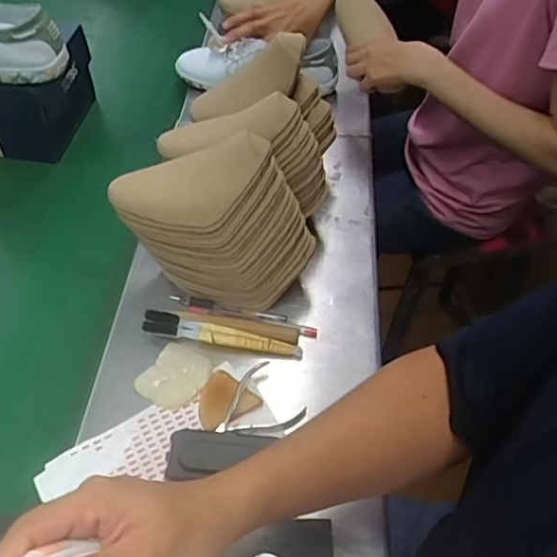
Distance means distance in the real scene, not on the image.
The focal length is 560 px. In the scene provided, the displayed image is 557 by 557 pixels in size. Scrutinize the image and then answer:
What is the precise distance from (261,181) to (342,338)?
19.7 cm

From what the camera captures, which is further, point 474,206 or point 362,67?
point 474,206

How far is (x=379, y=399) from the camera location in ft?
1.316

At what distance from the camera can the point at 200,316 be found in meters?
0.617

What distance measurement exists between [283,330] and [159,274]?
0.530ft

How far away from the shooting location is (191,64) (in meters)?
0.888

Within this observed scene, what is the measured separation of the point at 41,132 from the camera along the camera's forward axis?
0.765 meters

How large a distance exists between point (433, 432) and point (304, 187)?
1.108 ft

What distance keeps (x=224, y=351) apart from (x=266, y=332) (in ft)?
0.161

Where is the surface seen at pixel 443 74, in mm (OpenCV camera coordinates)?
(214, -264, 725)

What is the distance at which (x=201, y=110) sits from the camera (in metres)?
0.702

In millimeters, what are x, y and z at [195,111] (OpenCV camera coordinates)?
(-106, -213, 715)

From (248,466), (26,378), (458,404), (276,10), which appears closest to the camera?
(248,466)

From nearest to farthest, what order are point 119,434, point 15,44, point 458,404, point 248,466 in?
point 248,466 → point 458,404 → point 119,434 → point 15,44

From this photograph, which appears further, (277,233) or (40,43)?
(40,43)

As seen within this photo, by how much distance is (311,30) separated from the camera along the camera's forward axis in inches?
35.63

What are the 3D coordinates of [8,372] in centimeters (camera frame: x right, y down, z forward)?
(-28.9, 10.1, 60.0)

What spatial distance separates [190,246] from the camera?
56.0 centimetres

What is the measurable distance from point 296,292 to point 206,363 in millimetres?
135

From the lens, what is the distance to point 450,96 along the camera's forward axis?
2.397 ft

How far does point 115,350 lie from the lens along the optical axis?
23.94 inches

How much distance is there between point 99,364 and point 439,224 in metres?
0.590

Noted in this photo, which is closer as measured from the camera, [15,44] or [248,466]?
[248,466]
